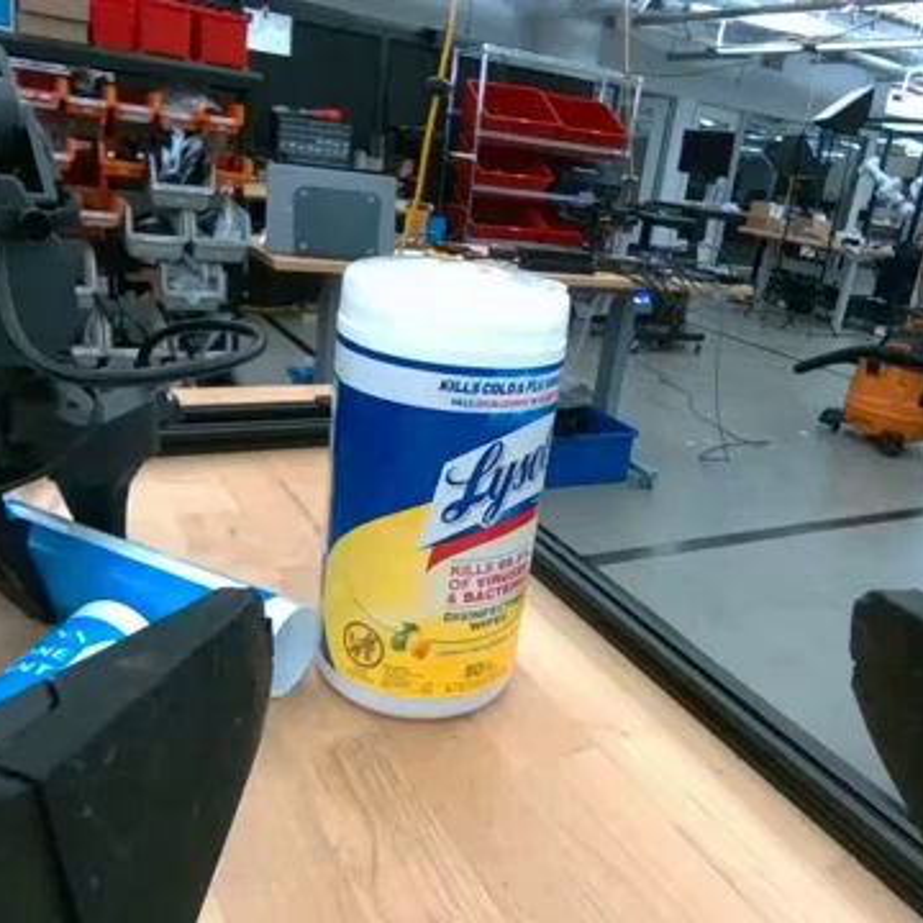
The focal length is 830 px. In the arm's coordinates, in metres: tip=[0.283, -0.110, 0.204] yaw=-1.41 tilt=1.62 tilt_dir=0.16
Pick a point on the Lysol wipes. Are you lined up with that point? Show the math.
Lysol wipes: pixel (444, 483)
Going straight down, the gripper lands: below the image
Offset right in the image: about -0.018 m
Offset up in the image: about 0.240 m
Image right, in the arm's axes = (cos(yaw), sin(yaw)) = (cos(-1.41), sin(-1.41)) = (0.160, -0.987)
Image up, in the arm's axes = (-sin(yaw), cos(yaw)) = (0.987, 0.160)
Move = offset right * image right + offset up * image up = -0.018 * (0.160, -0.987) + 0.240 * (0.987, 0.160) = (0.234, 0.056) m
Target = tip + move = (0.283, -0.110) + (0.234, 0.056) = (0.517, -0.054) m
Distance to move = sqrt(0.234^2 + 0.056^2) = 0.241 m
Lined up (within 0.02 m)? 0.241 >= 0.02, so no
